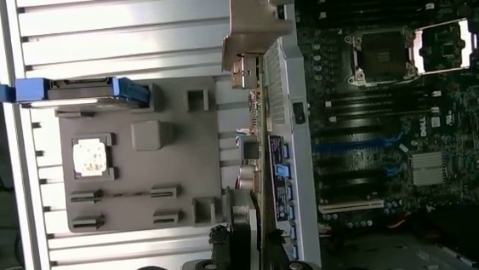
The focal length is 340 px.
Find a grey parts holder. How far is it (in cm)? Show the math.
Position in the image: (140, 167)
Edges: (63, 161), (217, 150)
Size in the image = sqrt((217 - 63)^2 + (161 - 150)^2) = 154 px
Physical size ≈ 21.5 cm
Distance = focal length * physical size / size in the image = 340 * 21.5 / 154 = 47.5 cm
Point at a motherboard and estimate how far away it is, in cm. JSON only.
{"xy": [396, 70], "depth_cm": 45.0}
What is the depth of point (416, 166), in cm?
45.7
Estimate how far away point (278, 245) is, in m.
0.134
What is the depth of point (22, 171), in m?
0.471
